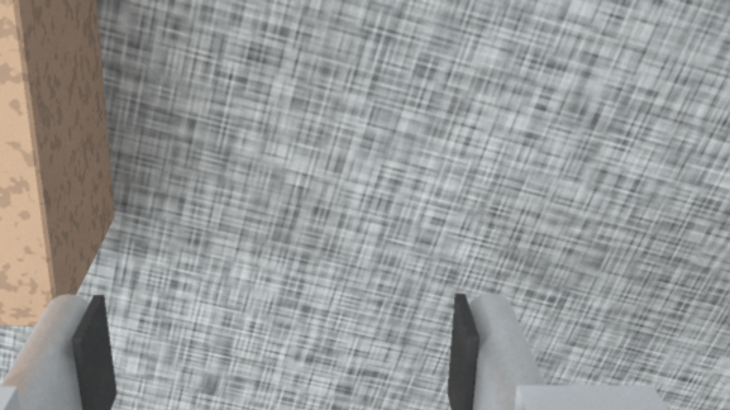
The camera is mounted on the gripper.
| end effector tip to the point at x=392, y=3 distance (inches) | 4 |
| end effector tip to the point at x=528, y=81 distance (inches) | 4 |
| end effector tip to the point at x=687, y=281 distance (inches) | 6 |
